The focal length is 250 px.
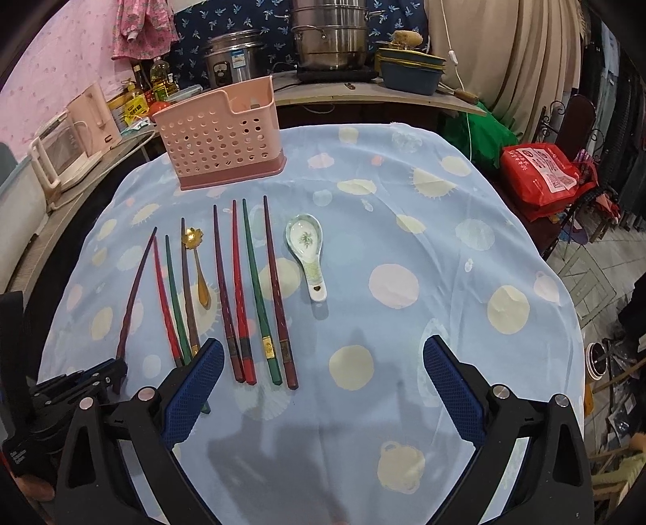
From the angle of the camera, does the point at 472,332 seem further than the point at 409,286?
No

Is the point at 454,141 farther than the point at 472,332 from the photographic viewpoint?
Yes

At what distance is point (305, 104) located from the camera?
639 millimetres

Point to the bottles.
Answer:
[131, 105]

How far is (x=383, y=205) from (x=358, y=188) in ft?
0.158

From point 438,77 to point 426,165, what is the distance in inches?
20.59

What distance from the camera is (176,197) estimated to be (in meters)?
0.350

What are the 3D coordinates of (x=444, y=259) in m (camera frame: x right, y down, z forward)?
(0.117, -0.012, 0.224)

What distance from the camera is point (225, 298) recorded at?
22.4 cm

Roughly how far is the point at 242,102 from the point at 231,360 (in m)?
0.355

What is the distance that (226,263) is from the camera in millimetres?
254

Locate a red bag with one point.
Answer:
[543,174]

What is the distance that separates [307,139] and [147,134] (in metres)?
0.557

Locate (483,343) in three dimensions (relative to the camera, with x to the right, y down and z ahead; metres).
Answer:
(0.136, 0.062, 0.177)

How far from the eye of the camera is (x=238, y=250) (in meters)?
0.262

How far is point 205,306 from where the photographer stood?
223 mm

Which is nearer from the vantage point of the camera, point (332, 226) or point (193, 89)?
point (332, 226)

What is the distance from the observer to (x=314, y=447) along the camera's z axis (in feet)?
0.479

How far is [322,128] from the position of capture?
39.2cm
